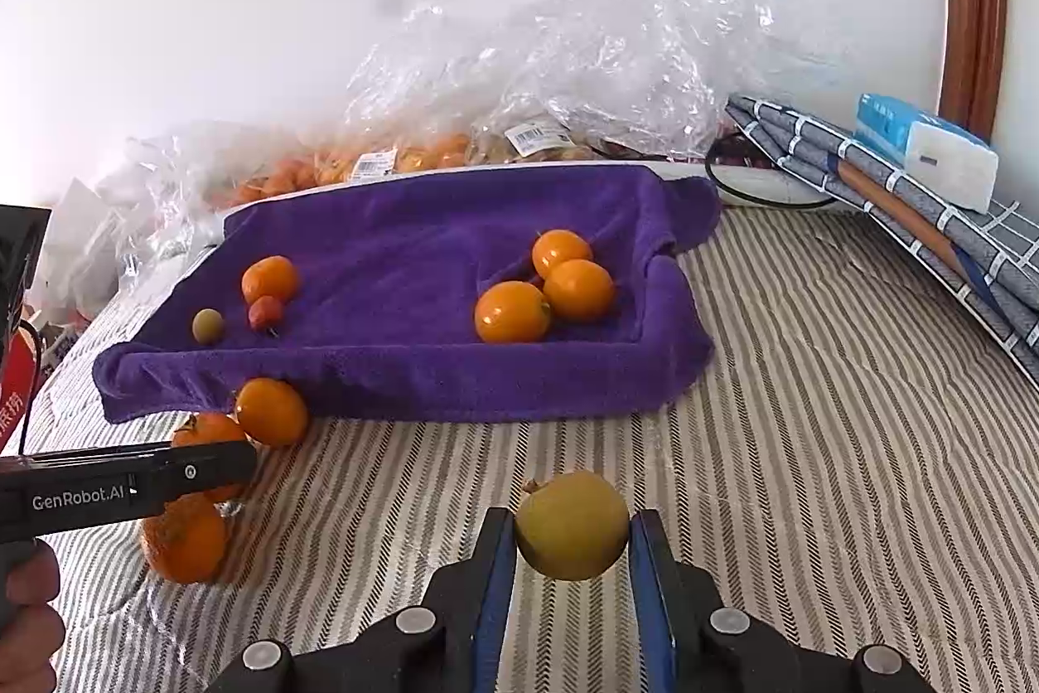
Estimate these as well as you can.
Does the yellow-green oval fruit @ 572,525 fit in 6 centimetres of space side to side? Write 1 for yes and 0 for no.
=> 1
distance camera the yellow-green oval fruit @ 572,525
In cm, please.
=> ~10.8 centimetres.
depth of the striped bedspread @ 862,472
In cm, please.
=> ~18.4 centimetres.
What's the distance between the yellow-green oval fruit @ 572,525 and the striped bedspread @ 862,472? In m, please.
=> ~0.142 metres.
